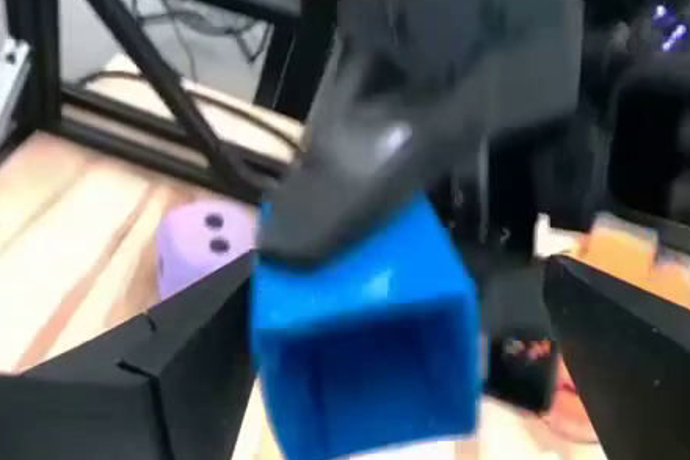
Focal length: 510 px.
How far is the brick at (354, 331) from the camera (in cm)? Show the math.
Actual size: about 3.4 cm
Endpoints: (253, 352), (478, 307)
Apparent size = sqrt((478 - 253)^2 + (352 - 307)^2) = 229 px
Distance from the camera = focal length * actual size / apparent size = 510 * 3.4 / 229 = 7.6 cm
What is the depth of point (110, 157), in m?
0.564
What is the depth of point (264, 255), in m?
0.088
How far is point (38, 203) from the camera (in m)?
0.493
